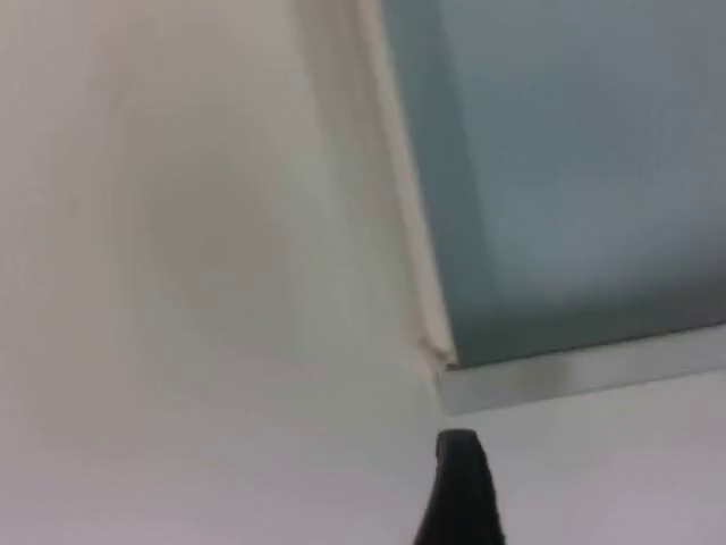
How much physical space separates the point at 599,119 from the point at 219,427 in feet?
0.615

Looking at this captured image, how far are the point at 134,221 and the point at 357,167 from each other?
90 mm

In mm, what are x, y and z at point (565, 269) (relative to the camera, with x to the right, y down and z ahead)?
(75, -6, 265)

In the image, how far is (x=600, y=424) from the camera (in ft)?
0.853

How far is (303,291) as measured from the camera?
0.879 ft

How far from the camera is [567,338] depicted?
262mm

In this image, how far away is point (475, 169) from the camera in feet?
0.888

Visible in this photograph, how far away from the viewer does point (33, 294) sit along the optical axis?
271 millimetres

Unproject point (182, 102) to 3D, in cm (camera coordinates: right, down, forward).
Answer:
(-7.3, -7.2, 27.7)

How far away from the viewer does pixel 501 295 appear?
26.5cm

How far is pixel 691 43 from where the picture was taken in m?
0.273

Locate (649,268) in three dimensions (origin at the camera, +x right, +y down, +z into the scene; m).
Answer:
(0.107, -0.006, 0.265)

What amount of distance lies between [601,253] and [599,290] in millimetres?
14

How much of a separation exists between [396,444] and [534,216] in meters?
0.102

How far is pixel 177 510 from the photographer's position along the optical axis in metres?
0.262

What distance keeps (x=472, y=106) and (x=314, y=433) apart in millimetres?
140

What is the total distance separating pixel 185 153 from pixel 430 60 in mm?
103

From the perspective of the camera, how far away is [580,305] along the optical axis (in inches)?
10.38
